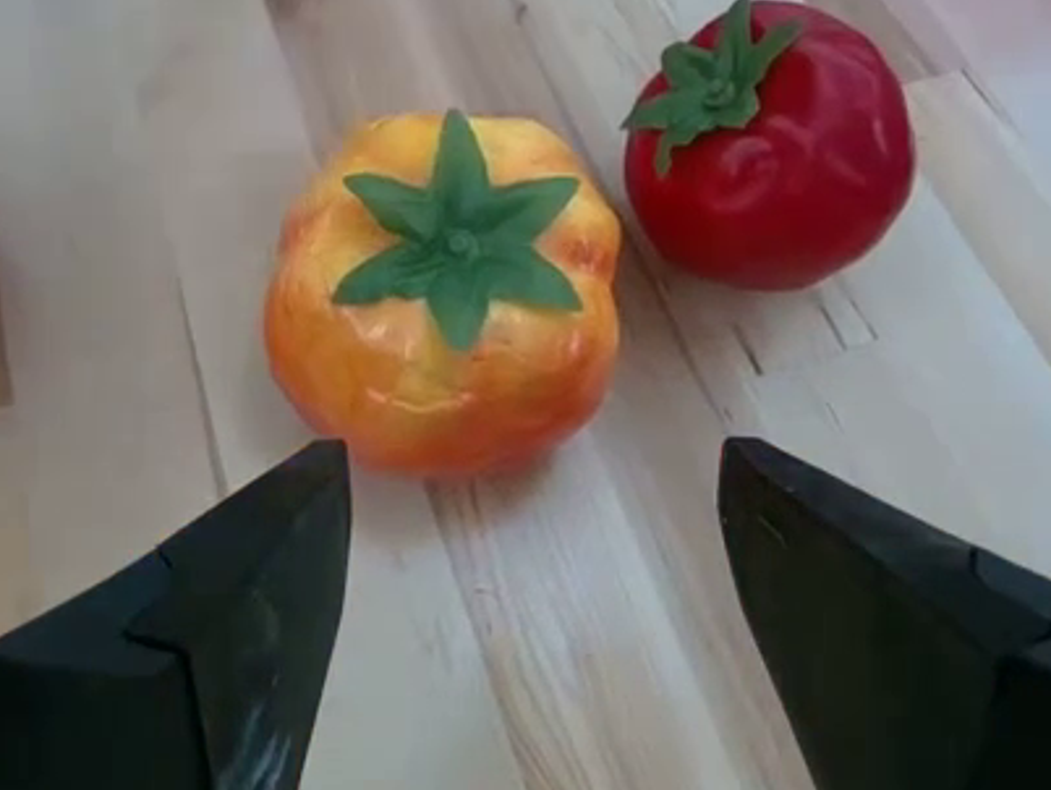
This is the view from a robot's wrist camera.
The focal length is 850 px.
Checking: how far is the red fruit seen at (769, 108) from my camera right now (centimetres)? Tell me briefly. In this image, the depth of the red fruit seen at (769, 108) is roughly 18.6 cm.
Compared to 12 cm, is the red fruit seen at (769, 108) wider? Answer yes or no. No.
